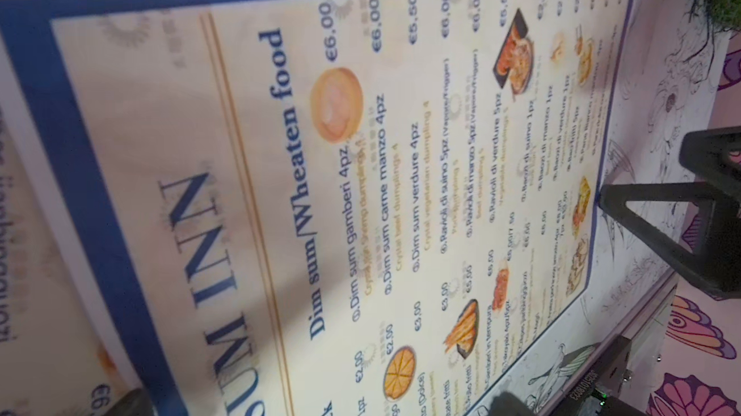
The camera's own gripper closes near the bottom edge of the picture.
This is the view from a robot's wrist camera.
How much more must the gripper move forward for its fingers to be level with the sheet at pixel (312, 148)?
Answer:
Still 1.7 in.
